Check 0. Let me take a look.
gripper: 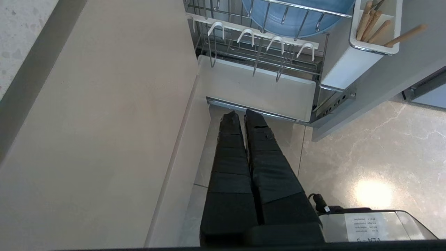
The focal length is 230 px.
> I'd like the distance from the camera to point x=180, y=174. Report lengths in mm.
562 mm, roughly.
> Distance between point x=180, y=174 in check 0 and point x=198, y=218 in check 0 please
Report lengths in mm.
Just about 310 mm.
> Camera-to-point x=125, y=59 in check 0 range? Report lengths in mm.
The depth is 256 mm.
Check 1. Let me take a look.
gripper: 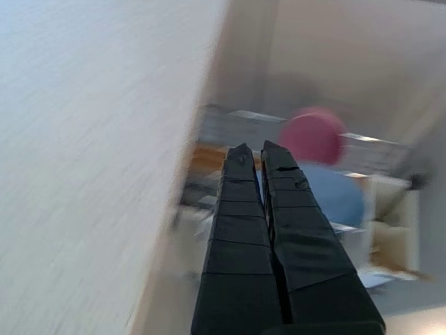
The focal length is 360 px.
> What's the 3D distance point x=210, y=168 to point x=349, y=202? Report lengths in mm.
It's about 231 mm.
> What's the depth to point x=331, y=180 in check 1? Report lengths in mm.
Approximately 513 mm.
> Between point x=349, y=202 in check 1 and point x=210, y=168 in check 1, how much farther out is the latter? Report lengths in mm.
94 mm, approximately.
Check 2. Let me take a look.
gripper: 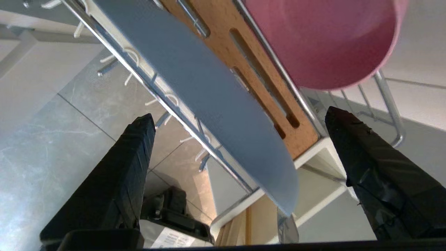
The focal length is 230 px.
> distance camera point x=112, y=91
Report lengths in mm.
The depth is 681 mm.
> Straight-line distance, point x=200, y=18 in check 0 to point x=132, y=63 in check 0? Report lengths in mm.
roughly 267 mm
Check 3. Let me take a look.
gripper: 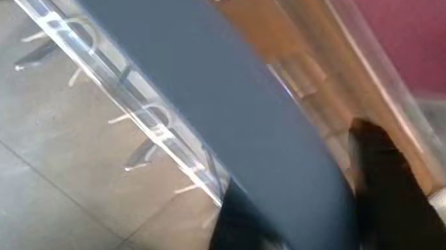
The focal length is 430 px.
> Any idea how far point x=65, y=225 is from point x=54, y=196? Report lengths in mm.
59 mm or so.
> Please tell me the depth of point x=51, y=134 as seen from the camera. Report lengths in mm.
I'd say 729 mm.
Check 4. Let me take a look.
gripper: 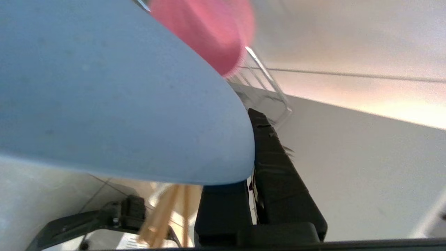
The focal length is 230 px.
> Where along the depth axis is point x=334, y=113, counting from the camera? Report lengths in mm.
Its depth is about 286 mm.
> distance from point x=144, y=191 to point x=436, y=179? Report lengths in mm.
My estimate is 880 mm.
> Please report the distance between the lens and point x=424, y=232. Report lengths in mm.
Around 162 mm.
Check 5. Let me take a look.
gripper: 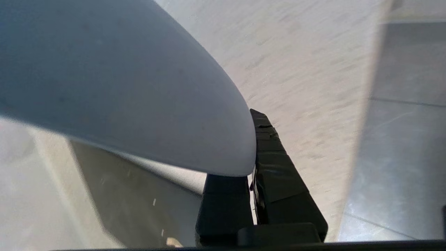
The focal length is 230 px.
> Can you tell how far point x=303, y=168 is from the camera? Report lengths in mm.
It's about 177 mm away.
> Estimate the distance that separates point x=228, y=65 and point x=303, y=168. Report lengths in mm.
Estimated: 101 mm.
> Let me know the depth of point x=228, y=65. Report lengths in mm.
About 182 mm.
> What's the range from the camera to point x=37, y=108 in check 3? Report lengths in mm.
About 714 mm from the camera.
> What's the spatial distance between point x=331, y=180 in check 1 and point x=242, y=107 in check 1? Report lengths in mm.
About 308 mm, straight-line.
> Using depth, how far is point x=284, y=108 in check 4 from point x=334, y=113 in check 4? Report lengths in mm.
Around 77 mm.
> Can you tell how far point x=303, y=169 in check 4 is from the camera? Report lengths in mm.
I'd estimate 263 mm.
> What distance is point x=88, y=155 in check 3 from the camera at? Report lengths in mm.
Looks like 746 mm.
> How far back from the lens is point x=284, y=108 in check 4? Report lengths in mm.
346 mm from the camera.
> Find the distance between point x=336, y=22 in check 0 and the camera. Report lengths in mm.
Looks like 428 mm.
